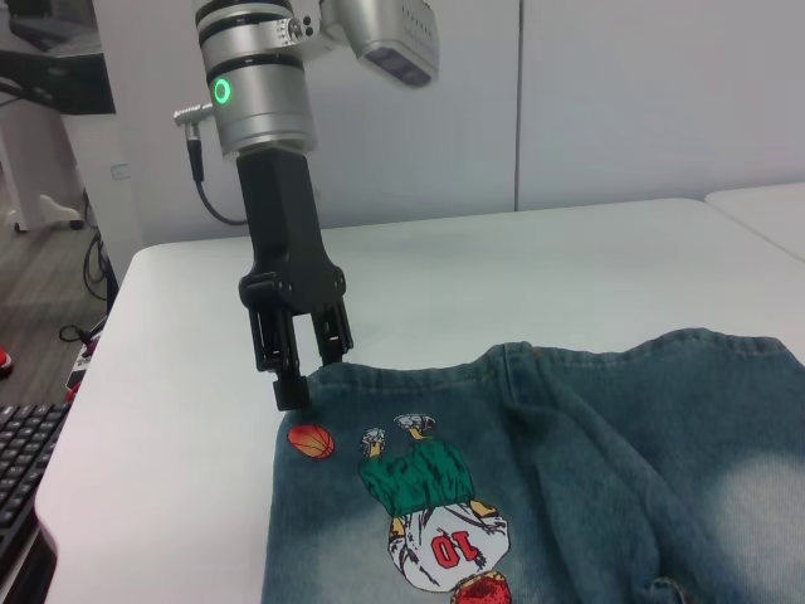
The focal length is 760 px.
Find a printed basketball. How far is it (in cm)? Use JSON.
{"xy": [312, 442], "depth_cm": 42.4}
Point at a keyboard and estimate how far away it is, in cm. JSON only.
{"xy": [25, 453], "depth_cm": 69.8}
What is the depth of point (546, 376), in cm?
45.1
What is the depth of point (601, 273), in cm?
63.2
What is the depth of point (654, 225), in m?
0.720
